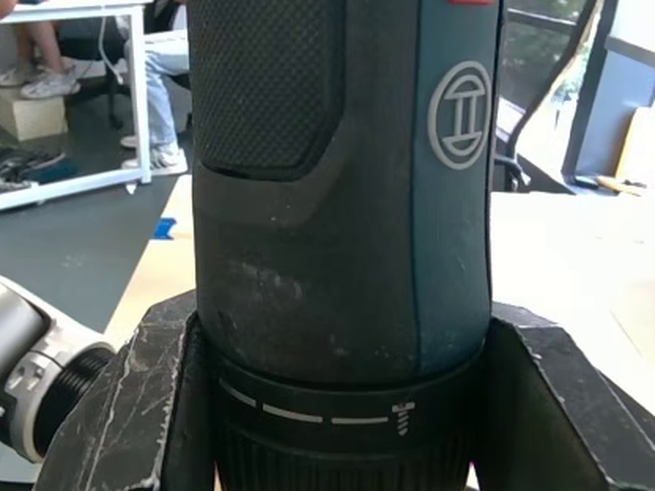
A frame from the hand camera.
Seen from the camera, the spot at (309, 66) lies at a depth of 2.5 in.
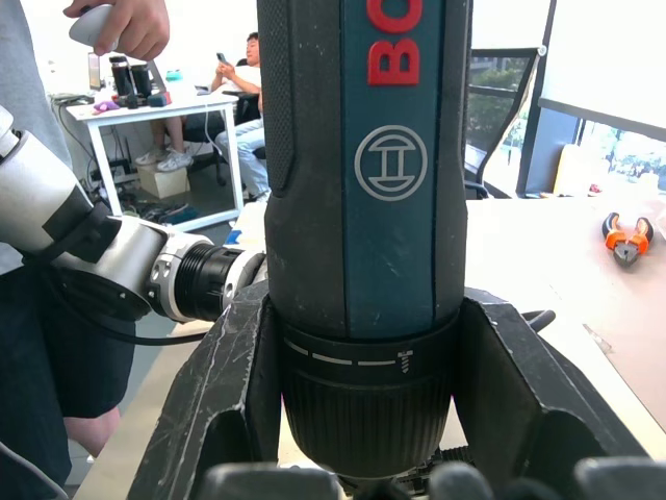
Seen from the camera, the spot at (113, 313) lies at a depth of 12.0 in.
